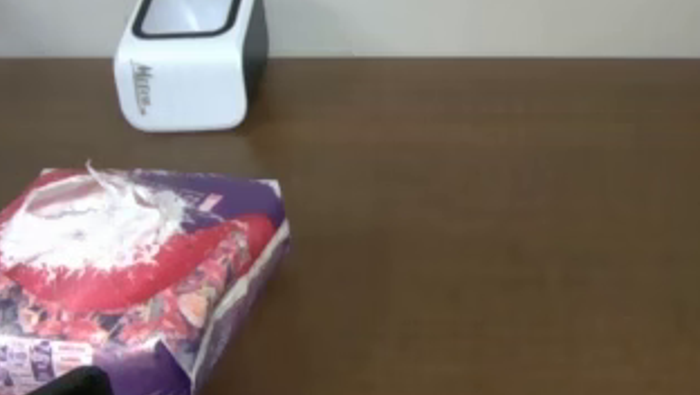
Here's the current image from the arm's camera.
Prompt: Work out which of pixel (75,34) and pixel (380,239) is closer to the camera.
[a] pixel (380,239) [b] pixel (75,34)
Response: [a]

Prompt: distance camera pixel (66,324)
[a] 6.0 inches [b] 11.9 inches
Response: [b]

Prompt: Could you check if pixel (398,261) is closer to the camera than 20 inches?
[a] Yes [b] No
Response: [a]

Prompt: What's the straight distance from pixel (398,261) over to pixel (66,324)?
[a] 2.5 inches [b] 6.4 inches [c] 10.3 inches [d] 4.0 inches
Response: [b]

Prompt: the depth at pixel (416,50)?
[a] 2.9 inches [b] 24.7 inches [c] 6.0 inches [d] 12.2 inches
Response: [b]

